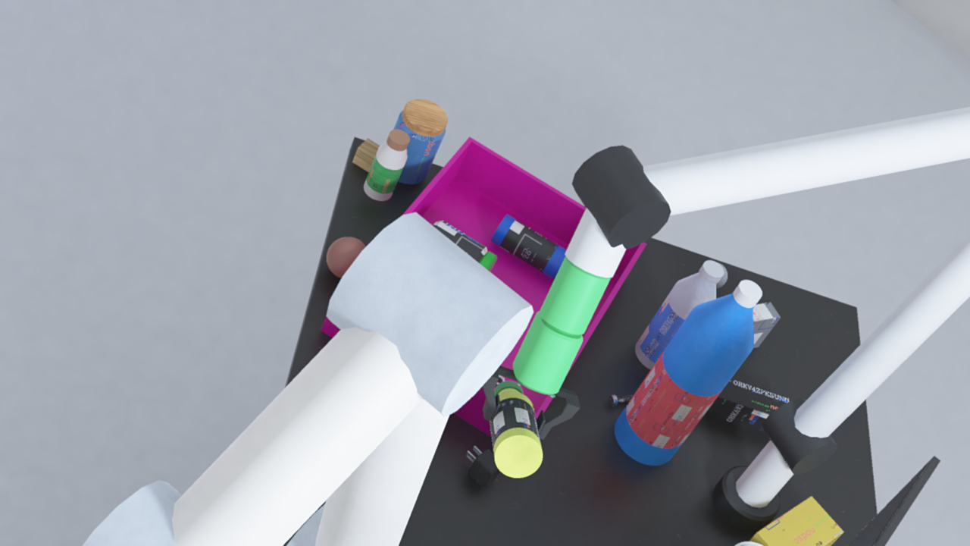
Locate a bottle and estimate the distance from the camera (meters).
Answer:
[515,432], 1.348 meters

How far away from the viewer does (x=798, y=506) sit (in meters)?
1.862

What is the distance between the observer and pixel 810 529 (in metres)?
1.842

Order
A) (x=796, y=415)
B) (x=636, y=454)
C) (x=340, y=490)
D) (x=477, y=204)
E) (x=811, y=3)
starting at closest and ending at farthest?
1. (x=340, y=490)
2. (x=796, y=415)
3. (x=636, y=454)
4. (x=477, y=204)
5. (x=811, y=3)

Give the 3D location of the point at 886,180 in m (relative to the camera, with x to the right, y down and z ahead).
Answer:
(1.108, -0.256, 4.037)

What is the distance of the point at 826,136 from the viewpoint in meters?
1.375

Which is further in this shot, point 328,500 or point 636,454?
point 636,454

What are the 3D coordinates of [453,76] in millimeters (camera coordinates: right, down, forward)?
(-79, -495, 3693)

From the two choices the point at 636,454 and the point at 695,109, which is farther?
the point at 695,109

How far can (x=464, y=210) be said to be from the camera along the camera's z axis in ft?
6.970

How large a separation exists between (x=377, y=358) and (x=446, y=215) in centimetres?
110.5

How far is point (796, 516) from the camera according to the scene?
1.849 m

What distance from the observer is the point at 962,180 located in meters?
4.162

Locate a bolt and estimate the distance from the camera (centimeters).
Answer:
(616, 400), 196.2 centimeters

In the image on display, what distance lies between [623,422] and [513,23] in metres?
2.190

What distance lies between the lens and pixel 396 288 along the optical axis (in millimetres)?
1002

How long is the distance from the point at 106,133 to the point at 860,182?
2.021 meters

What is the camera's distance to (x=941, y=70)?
453.2 cm

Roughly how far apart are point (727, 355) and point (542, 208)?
18.39 inches
